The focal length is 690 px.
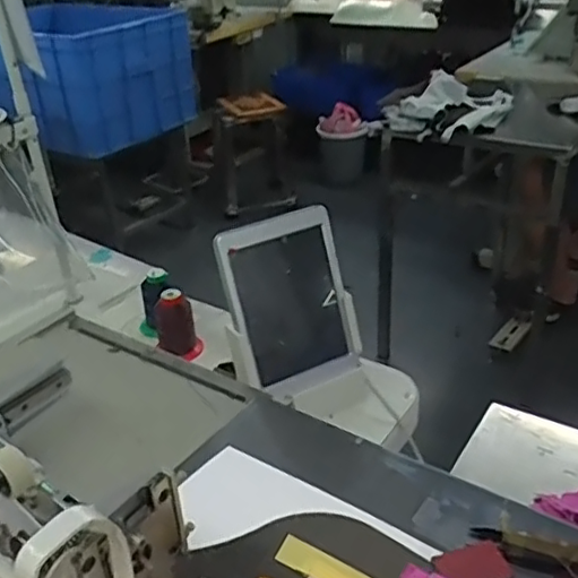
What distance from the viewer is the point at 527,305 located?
2481mm

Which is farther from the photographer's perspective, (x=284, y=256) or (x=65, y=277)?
(x=65, y=277)

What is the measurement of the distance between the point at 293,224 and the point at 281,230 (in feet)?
0.06

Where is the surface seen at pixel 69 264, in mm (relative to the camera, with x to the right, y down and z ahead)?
(-357, -40, 1116)

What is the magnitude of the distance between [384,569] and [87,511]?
339 mm

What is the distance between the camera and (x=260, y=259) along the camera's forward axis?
784mm

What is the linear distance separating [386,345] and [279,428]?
157.0 centimetres

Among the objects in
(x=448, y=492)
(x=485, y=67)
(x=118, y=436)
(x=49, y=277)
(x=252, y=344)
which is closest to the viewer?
(x=448, y=492)

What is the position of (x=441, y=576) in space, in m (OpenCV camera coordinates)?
(0.110, 0.207, 0.492)

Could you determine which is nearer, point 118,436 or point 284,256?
point 118,436

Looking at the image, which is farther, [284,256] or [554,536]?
[284,256]

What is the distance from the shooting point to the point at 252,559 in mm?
519

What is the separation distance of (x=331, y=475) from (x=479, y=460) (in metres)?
0.45

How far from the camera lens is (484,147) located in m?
1.80

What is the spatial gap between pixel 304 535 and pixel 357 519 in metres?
0.04

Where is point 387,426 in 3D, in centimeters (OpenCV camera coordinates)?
(11.9, 16.7, 82.9)

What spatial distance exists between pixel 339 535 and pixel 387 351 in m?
1.66

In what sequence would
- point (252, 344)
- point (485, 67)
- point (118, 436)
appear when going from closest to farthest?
1. point (118, 436)
2. point (252, 344)
3. point (485, 67)

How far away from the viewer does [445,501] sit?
563mm

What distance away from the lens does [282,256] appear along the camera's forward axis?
0.81 meters

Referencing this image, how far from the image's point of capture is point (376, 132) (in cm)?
204.2

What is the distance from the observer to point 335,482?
0.59m

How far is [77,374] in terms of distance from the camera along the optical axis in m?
0.72
